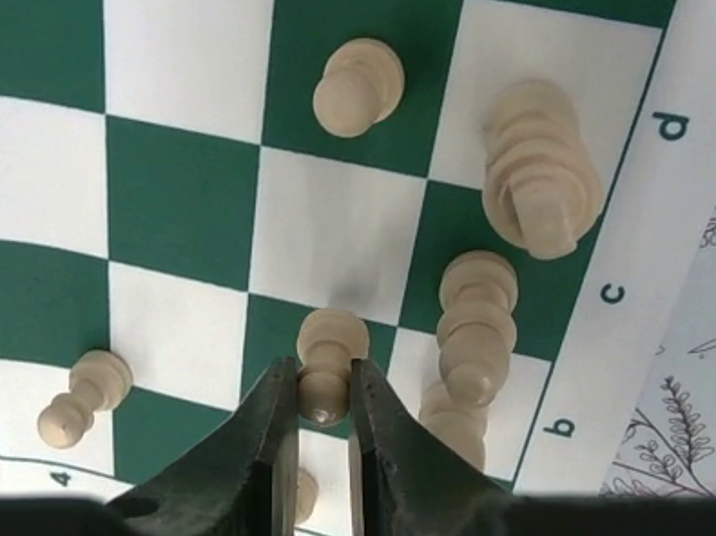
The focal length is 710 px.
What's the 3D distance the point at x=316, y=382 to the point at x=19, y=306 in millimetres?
About 95 millimetres, straight-line.
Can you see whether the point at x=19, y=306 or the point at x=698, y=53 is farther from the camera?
Farther: the point at x=19, y=306
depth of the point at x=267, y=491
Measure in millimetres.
I'd say 83 millimetres.
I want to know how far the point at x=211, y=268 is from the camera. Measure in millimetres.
Estimated at 172 millimetres.
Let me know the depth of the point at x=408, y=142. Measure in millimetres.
Approximately 150 millimetres.
